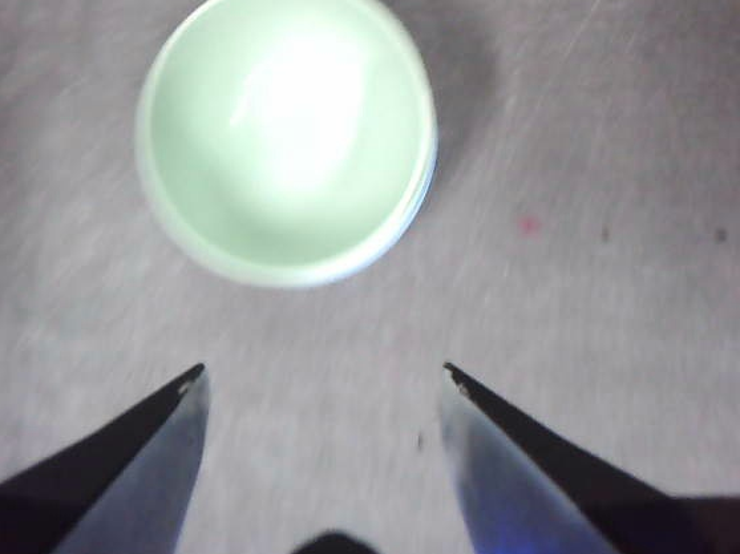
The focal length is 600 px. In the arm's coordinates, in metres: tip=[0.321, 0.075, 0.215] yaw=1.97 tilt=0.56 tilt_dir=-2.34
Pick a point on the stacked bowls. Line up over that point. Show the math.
Stacked bowls: pixel (290, 128)
Spot straight below the gripper: (408, 361)
Offset right in the image ≈ -0.062 m
Offset up in the image ≈ 0.128 m
Image right, in the arm's axes = (cos(yaw), sin(yaw)) = (cos(1.97), sin(1.97)) = (-0.389, 0.921)
Image up, in the arm's axes = (-sin(yaw), cos(yaw)) = (-0.921, -0.389)
Move = offset right * image right + offset up * image up = -0.062 * (-0.389, 0.921) + 0.128 * (-0.921, -0.389) = (-0.094, -0.107) m
New position = tip + move = (0.321, 0.075) + (-0.094, -0.107) = (0.227, -0.032) m
Length of the move = sqrt((-0.094)^2 + (-0.107)^2) = 0.142 m
Already lined up (within 0.02 m)? 0.142 >= 0.02, so no
